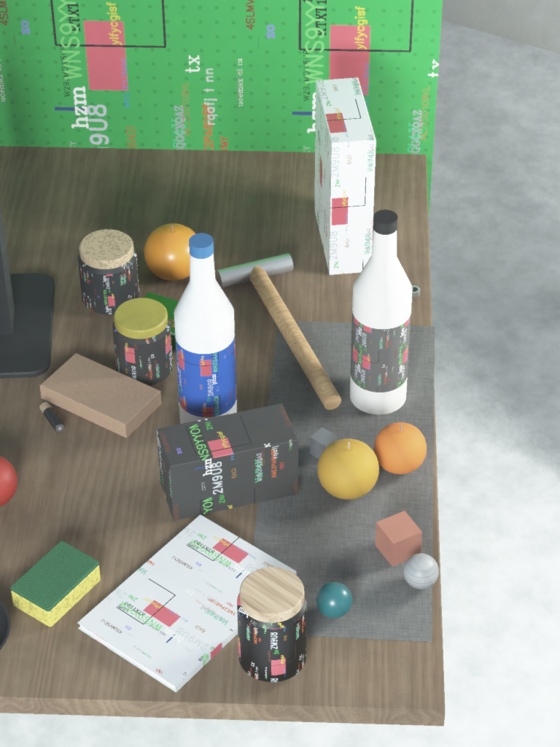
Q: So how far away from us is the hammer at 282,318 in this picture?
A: roughly 8 ft
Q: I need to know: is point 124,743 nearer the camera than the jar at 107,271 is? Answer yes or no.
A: no
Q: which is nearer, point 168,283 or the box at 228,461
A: the box at 228,461
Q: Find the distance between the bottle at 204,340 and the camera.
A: roughly 8 ft
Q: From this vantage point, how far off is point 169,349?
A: roughly 8 ft
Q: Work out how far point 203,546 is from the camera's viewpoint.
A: roughly 7 ft
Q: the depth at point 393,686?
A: roughly 7 ft
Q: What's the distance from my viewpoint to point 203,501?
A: roughly 7 ft
